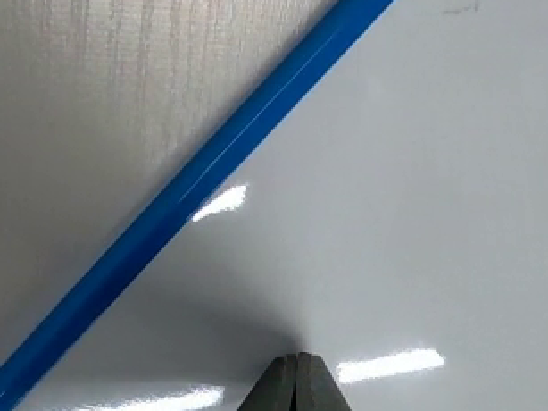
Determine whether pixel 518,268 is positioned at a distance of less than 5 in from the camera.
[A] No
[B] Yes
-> [A]
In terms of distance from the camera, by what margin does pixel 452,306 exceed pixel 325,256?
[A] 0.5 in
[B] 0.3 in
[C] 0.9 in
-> [C]
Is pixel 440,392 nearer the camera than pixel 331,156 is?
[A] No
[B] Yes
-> [A]
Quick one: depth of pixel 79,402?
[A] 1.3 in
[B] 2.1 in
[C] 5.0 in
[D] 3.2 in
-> [C]
